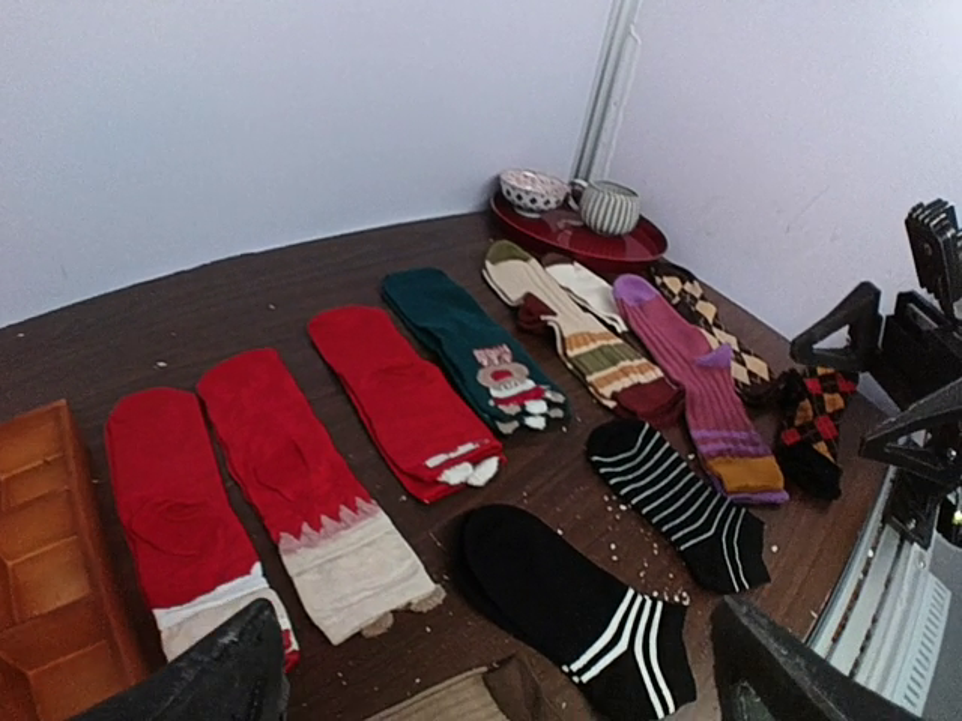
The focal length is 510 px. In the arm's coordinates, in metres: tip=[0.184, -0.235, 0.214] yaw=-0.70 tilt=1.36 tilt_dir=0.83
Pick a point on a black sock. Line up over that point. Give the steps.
Black sock: at (612, 637)
Going straight down, the gripper lands: below the image
Offset right in the image ≈ 0.111 m
Offset up in the image ≈ 0.087 m
Image right, in the arm's axes = (cos(yaw), sin(yaw)) = (cos(-0.70), sin(-0.70)) = (0.765, -0.644)
Image up, in the arm's axes = (-sin(yaw), cos(yaw)) = (0.644, 0.765)
Move = offset right × image right + offset up × image up = 0.111 × (0.765, -0.644) + 0.087 × (0.644, 0.765) = (0.141, -0.005) m
Goal = tip + move = (0.184, -0.235) + (0.141, -0.005) = (0.325, -0.240) m
Distance to move = √(0.141² + (-0.005)²) = 0.141 m
Already lined up (within 0.02 m)? 0.141 ≥ 0.02, so no
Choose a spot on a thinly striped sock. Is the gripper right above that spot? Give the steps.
Thinly striped sock: at (719, 539)
Going straight down, the gripper lands: below the image
Offset right in the image ≈ 0.214 m
Offset up in the image ≈ 0.168 m
Image right, in the arm's axes = (cos(yaw), sin(yaw)) = (cos(-0.70), sin(-0.70)) = (0.765, -0.644)
Image up, in the arm's axes = (-sin(yaw), cos(yaw)) = (0.644, 0.765)
Move = offset right × image right + offset up × image up = 0.214 × (0.765, -0.644) + 0.168 × (0.644, 0.765) = (0.272, -0.009) m
Goal = tip + move = (0.184, -0.235) + (0.272, -0.009) = (0.456, -0.244) m
Distance to move = √(0.272² + (-0.009)²) = 0.272 m
Lined up (within 0.02 m)? 0.272 ≥ 0.02, so no
